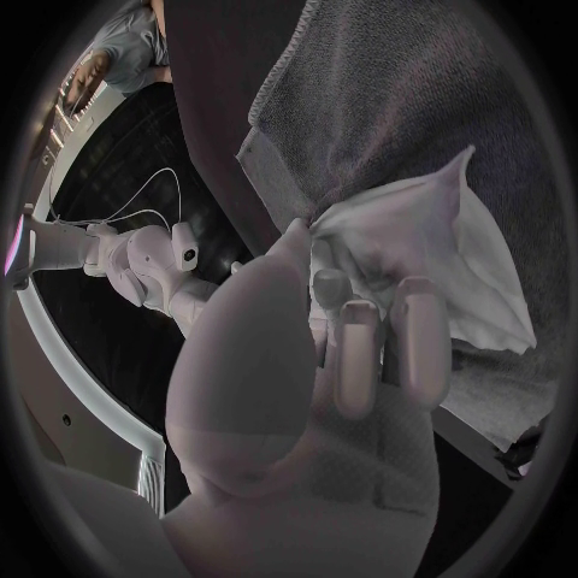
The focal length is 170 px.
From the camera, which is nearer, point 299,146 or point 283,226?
point 299,146

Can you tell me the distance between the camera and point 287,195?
0.482ft

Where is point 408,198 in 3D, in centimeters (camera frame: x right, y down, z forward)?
(5.6, -3.5, 6.1)

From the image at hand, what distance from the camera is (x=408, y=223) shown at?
6.9 centimetres

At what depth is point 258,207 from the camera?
24.0 cm

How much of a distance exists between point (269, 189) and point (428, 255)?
0.156 m

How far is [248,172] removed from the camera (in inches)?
6.98

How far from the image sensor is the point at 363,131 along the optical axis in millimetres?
59

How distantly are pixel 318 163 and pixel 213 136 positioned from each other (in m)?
0.205

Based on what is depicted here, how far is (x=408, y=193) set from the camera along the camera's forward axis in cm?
6.0

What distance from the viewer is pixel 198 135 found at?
0.229 m

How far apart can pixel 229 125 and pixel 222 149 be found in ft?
0.225

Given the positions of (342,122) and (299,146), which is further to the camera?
(299,146)

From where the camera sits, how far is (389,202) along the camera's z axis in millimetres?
71

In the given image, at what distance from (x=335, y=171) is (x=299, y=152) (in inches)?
1.17

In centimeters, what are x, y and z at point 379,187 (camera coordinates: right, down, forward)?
(4.6, -4.2, 7.1)
